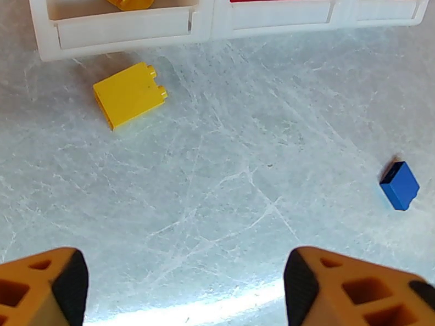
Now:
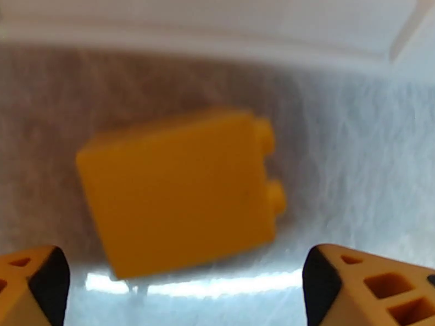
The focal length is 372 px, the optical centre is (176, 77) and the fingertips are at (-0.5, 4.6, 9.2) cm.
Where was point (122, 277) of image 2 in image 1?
[115, 126]
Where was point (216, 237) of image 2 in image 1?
[142, 103]
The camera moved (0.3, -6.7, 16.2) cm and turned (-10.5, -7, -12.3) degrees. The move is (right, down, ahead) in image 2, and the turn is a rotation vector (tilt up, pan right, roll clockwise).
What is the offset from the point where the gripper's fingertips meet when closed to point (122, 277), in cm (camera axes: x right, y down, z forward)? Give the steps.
Match in image 1: (115, 126)
Lens distortion: too large to triangulate
Depth by eye ≈ 7.4 cm
Right of the camera ≈ -1.2 cm
Down from the camera ≈ 4.5 cm
Offset = (right, down, depth) - fingertips = (-1.2, 4.5, 7.4) - (-0.5, 4.6, 9.2) = (-0.7, -0.1, -1.8) cm
Between the fingers? yes
